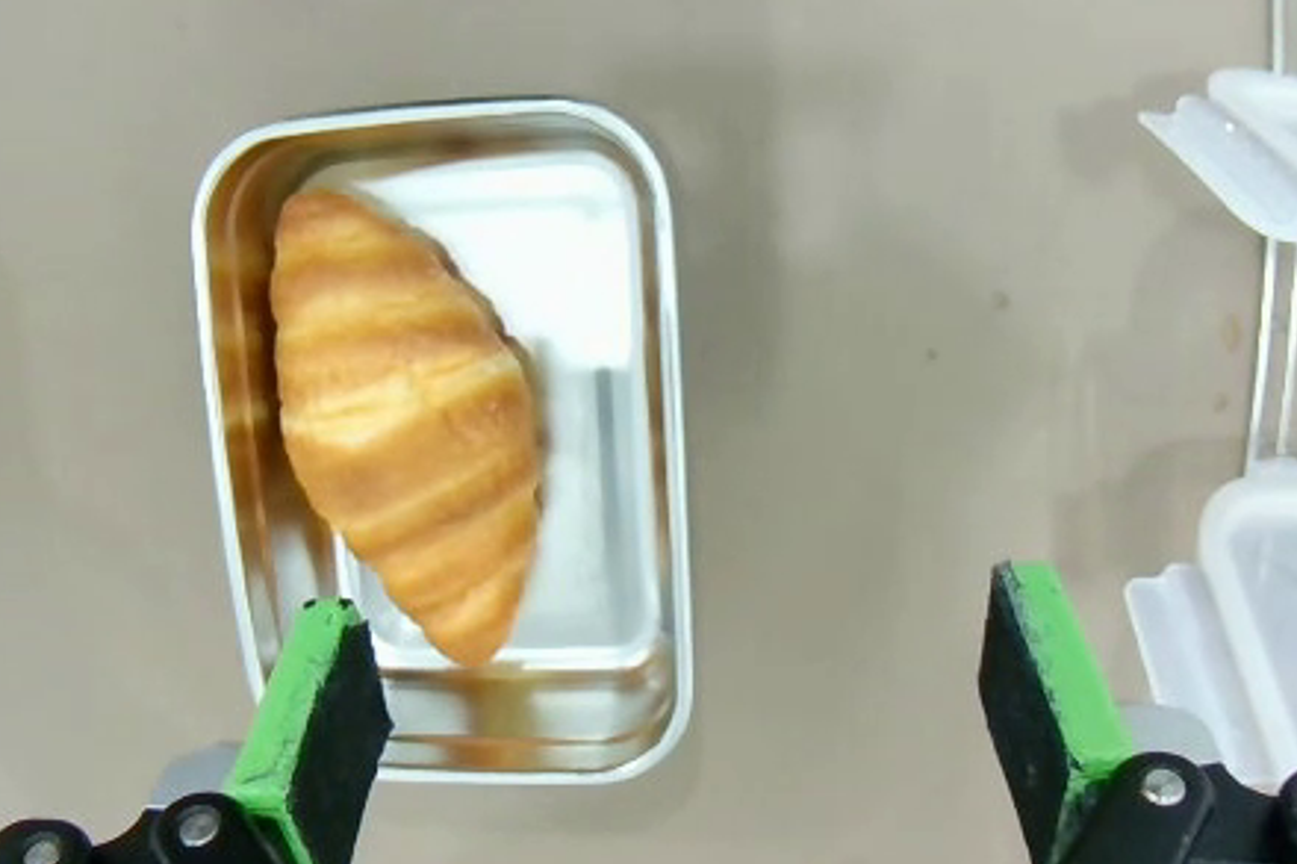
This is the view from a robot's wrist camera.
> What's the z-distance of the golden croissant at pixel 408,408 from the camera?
10.9 inches
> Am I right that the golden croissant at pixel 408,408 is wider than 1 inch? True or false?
True
